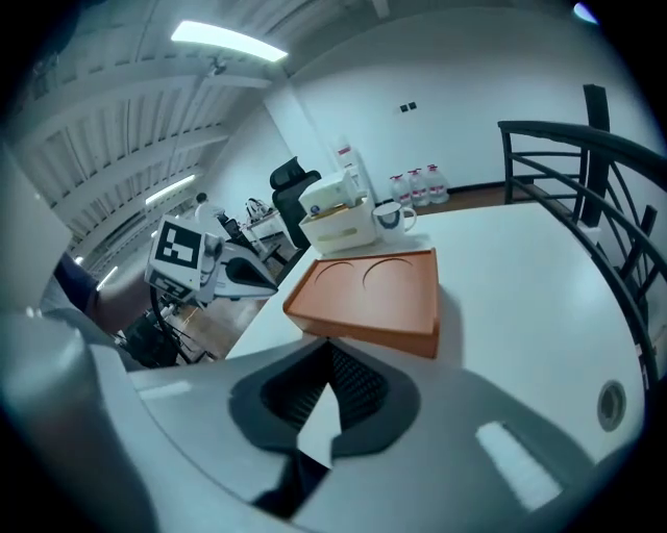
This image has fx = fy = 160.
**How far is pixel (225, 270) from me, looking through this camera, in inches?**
The camera is 8.4 inches from pixel (225, 270).

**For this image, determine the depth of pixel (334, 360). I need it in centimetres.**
9.4 centimetres or so.

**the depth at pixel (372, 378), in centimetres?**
6.2 centimetres, roughly.

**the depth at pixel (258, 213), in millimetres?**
Looks like 2244 millimetres.

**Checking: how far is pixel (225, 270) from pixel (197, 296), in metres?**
Looks like 0.061 metres.

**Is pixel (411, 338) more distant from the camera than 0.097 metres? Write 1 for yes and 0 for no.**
1

